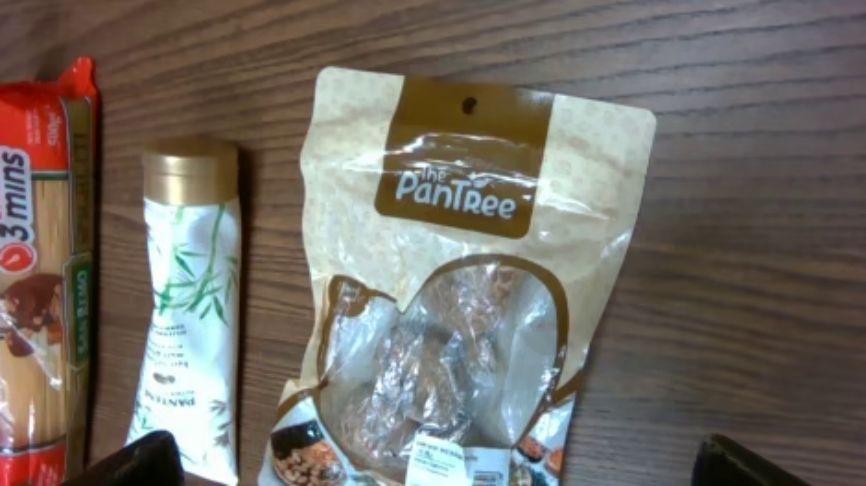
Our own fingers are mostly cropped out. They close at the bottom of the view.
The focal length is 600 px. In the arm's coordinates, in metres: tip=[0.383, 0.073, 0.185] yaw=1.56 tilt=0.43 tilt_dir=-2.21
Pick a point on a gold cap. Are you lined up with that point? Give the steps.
Gold cap: at (190, 164)
Spot straight below the gripper: (579, 258)
Error right in the picture ≈ -0.188 m
Error up in the picture ≈ 0.037 m
Picture right, in the arm's axes = (cos(yaw), sin(yaw)) = (cos(1.56), sin(1.56)) = (0.011, 1.000)
Picture up, in the arm's axes = (-sin(yaw), cos(yaw)) = (-1.000, 0.011)
Move = error right × picture right + error up × picture up = -0.188 × (0.011, 1.000) + 0.037 × (-1.000, 0.011) = (-0.039, -0.188) m
New position = tip + move = (0.383, 0.073) + (-0.039, -0.188) = (0.344, -0.115) m
Length of the move = √((-0.039)² + (-0.188)²) = 0.192 m
Lined up (within 0.02 m)? 0.192 ≥ 0.02, so no
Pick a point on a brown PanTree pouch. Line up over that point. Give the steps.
Brown PanTree pouch: at (472, 179)
Spot straight below the gripper: (579, 258)
Error right in the picture ≈ -0.047 m
Error up in the picture ≈ 0.032 m
Picture right, in the arm's axes = (cos(yaw), sin(yaw)) = (cos(1.56), sin(1.56)) = (0.011, 1.000)
Picture up, in the arm's axes = (-sin(yaw), cos(yaw)) = (-1.000, 0.011)
Move = error right × picture right + error up × picture up = -0.047 × (0.011, 1.000) + 0.032 × (-1.000, 0.011) = (-0.033, -0.047) m
New position = tip + move = (0.383, 0.073) + (-0.033, -0.047) = (0.350, 0.026) m
Length of the move = √((-0.033)² + (-0.047)²) = 0.057 m
Lined up before the move (within 0.02 m)? 0.057 ≥ 0.02, so no
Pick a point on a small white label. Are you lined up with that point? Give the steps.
Small white label: at (457, 477)
Spot straight below the gripper: (579, 258)
Error right in the picture ≈ -0.050 m
Error up in the picture ≈ -0.109 m
Picture right, in the arm's axes = (cos(yaw), sin(yaw)) = (cos(1.56), sin(1.56)) = (0.011, 1.000)
Picture up, in the arm's axes = (-sin(yaw), cos(yaw)) = (-1.000, 0.011)
Move = error right × picture right + error up × picture up = -0.050 × (0.011, 1.000) + (-0.109) × (-1.000, 0.011) = (0.108, -0.051) m
New position = tip + move = (0.383, 0.073) + (0.108, -0.051) = (0.491, 0.022) m
Length of the move = √(0.108² + (-0.051)²) = 0.119 m
Lined up (within 0.02 m)? 0.119 ≥ 0.02, so no
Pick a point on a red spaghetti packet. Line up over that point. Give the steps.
Red spaghetti packet: at (23, 122)
Spot straight below the gripper: (579, 258)
Error right in the picture ≈ -0.305 m
Error up in the picture ≈ 0.059 m
Picture right, in the arm's axes = (cos(yaw), sin(yaw)) = (cos(1.56), sin(1.56)) = (0.011, 1.000)
Picture up, in the arm's axes = (-sin(yaw), cos(yaw)) = (-1.000, 0.011)
Move = error right × picture right + error up × picture up = -0.305 × (0.011, 1.000) + 0.059 × (-1.000, 0.011) = (-0.062, -0.304) m
New position = tip + move = (0.383, 0.073) + (-0.062, -0.304) = (0.321, -0.231) m
Length of the move = √((-0.062)² + (-0.304)²) = 0.310 m
Lined up before the move (within 0.02 m)? 0.310 ≥ 0.02, so no
